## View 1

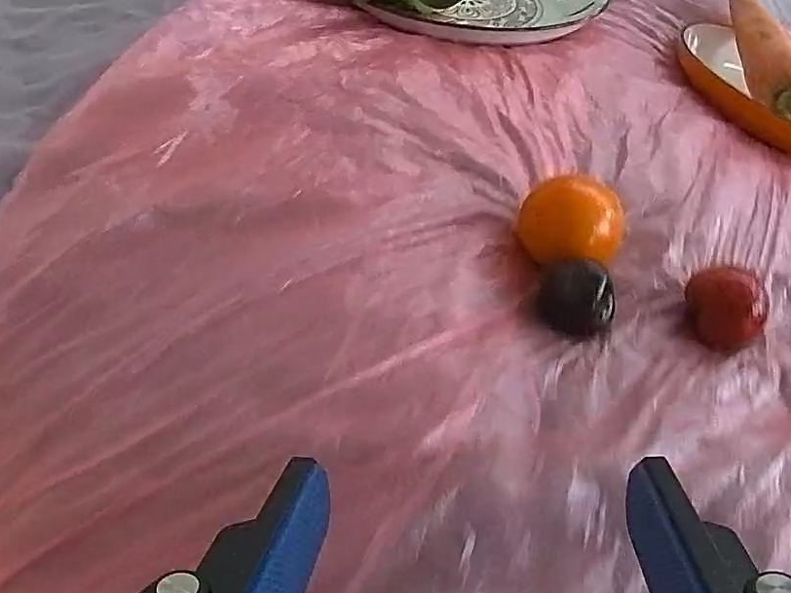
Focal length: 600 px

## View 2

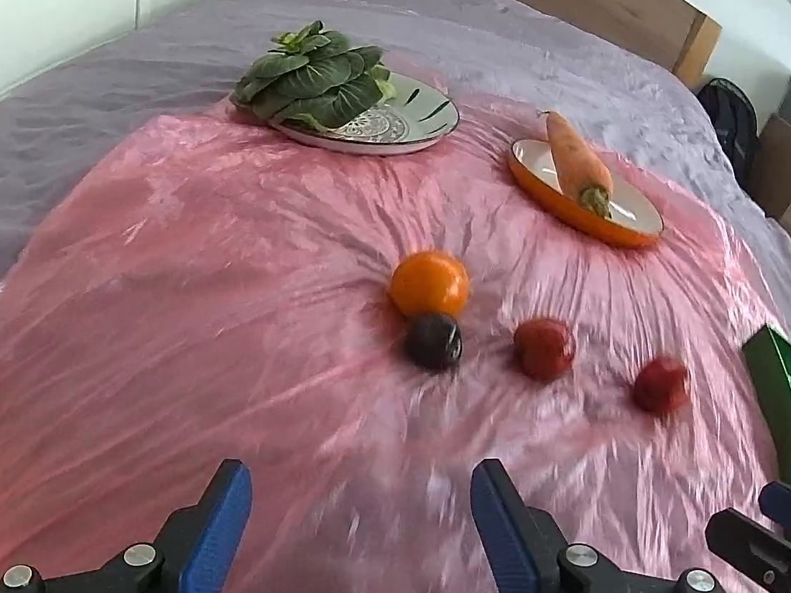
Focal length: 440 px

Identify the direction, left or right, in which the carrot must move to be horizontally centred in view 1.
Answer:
left
